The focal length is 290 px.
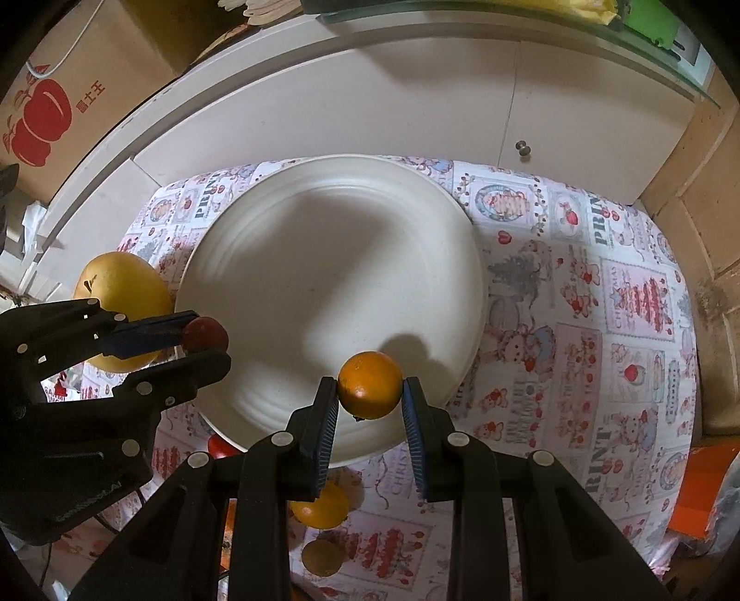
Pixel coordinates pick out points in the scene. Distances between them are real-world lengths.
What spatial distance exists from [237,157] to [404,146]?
0.627 ft

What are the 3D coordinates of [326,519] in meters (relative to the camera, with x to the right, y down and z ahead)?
(-0.022, 0.105, 0.115)

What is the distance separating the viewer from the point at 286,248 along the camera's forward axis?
181 millimetres

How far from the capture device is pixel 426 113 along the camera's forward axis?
9.59 inches

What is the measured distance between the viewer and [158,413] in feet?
0.275

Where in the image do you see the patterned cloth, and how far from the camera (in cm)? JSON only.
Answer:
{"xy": [578, 287], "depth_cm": 14.1}

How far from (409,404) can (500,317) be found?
78 mm

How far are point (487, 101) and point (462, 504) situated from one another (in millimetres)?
341

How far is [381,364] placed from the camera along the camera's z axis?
0.377ft

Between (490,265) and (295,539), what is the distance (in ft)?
0.685

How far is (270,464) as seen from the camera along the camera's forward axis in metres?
0.066

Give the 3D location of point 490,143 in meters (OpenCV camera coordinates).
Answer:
(0.152, -0.212, 0.287)

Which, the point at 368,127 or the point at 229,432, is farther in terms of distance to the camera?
the point at 368,127

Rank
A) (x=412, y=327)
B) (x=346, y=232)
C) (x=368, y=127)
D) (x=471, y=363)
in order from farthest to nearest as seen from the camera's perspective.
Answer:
(x=368, y=127) > (x=346, y=232) > (x=412, y=327) > (x=471, y=363)

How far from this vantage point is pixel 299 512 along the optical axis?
11.7cm

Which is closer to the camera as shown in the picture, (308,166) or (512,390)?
(512,390)

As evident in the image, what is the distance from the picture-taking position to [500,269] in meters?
0.154

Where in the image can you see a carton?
[51,107]

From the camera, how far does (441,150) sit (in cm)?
29.7

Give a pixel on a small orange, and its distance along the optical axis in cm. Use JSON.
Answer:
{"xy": [369, 385], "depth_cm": 11.0}
